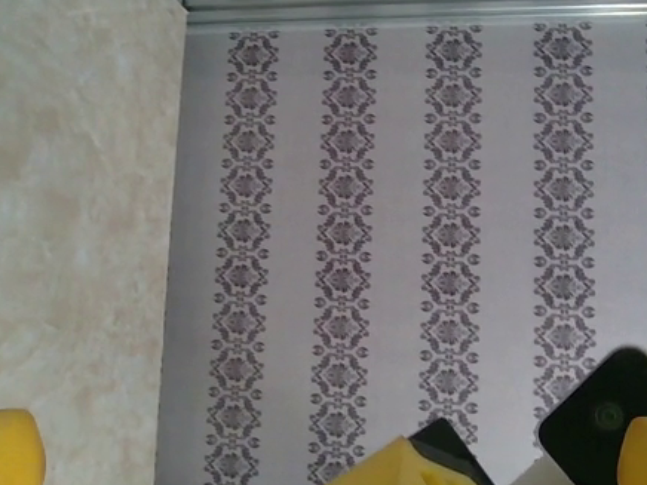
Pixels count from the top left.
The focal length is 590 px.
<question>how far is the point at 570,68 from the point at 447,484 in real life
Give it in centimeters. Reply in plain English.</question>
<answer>The point at 447,484 and the point at 570,68 are 70.5 centimeters apart.</answer>
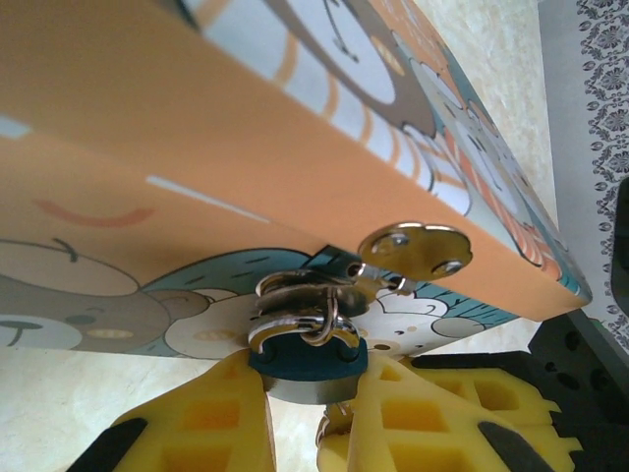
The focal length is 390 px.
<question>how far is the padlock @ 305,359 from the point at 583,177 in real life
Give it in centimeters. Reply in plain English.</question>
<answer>The point at 583,177 and the padlock @ 305,359 are 64.9 centimeters apart.</answer>
